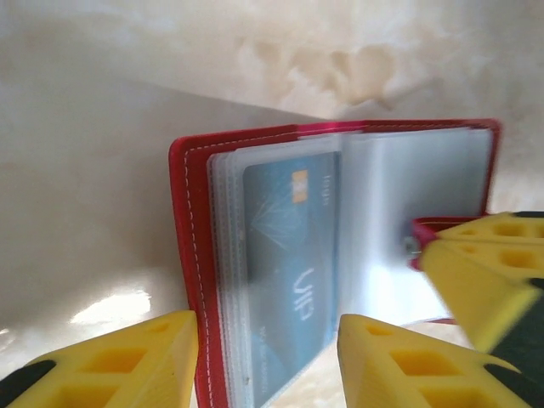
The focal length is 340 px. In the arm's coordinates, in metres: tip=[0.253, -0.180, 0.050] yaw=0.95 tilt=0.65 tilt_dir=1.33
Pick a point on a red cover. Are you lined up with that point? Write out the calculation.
Red cover: pixel (191, 255)
Spot straight below the gripper: (245, 308)
Gap right in the image ≈ -0.017 m
Gap up in the image ≈ 0.021 m
Image right, in the arm's axes = (cos(yaw), sin(yaw)) = (cos(0.95), sin(0.95)) = (0.582, 0.813)
Image up, in the arm's axes = (-sin(yaw), cos(yaw)) = (-0.813, 0.582)
Move = gap right × image right + gap up × image up = -0.017 × (0.582, 0.813) + 0.021 × (-0.813, 0.582) = (-0.027, -0.002) m
New position = tip + move = (0.253, -0.180) + (-0.027, -0.002) = (0.226, -0.182) m
Distance to move = √((-0.027)² + (-0.002)²) = 0.027 m
Lined up (within 0.02 m)? 0.027 ≥ 0.02, so no
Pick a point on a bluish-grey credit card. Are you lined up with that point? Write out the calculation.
Bluish-grey credit card: pixel (289, 246)
Spot straight below the gripper: (245, 308)
Gap right in the image ≈ 0.020 m
Gap up in the image ≈ 0.015 m
Image right, in the arm's axes = (cos(yaw), sin(yaw)) = (cos(0.95), sin(0.95)) = (0.582, 0.813)
Image up, in the arm's axes = (-sin(yaw), cos(yaw)) = (-0.813, 0.582)
Move = gap right × image right + gap up × image up = 0.020 × (0.582, 0.813) + 0.015 × (-0.813, 0.582) = (-0.001, 0.025) m
New position = tip + move = (0.253, -0.180) + (-0.001, 0.025) = (0.252, -0.155) m
Distance to move = √((-0.001)² + 0.025²) = 0.025 m
Lined up (within 0.02 m)? 0.025 ≥ 0.02, so no
